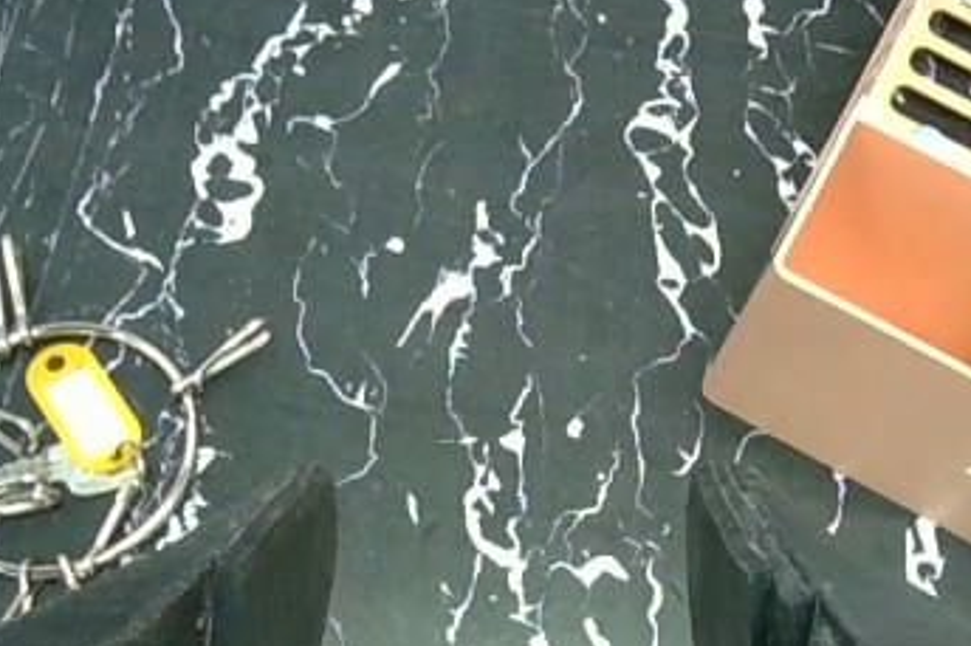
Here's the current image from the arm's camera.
<question>the yellow key seen at (x=69, y=382) how wide
A: 0.2 centimeters
B: 0.5 centimeters
C: 1.1 centimeters
D: 2.3 centimeters</question>
<answer>D: 2.3 centimeters</answer>
